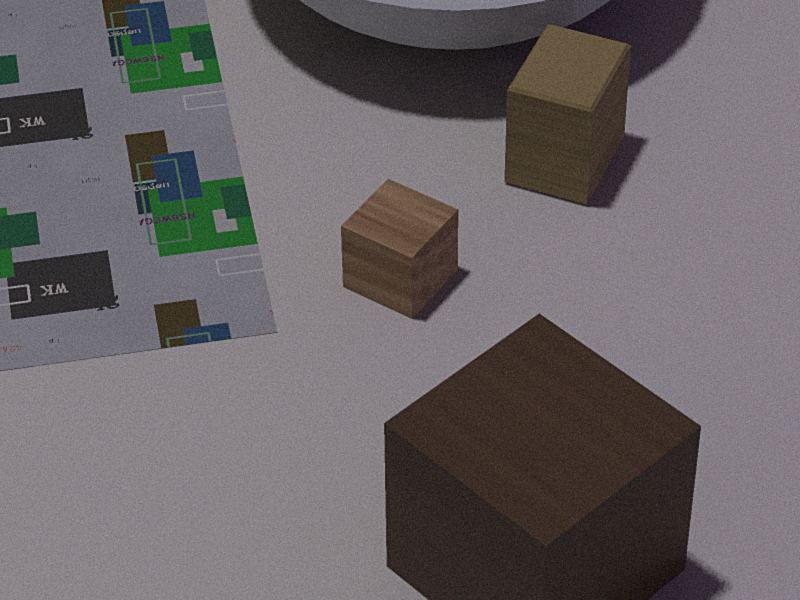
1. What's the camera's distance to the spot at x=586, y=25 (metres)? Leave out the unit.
0.846
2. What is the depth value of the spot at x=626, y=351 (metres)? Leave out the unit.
0.734
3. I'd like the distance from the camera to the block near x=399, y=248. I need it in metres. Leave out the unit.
0.730
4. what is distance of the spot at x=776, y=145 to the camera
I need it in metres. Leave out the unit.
0.800
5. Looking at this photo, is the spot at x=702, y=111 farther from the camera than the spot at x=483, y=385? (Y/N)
Y
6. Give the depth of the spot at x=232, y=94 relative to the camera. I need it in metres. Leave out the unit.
0.821
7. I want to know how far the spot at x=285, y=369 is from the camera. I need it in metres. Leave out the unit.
0.730
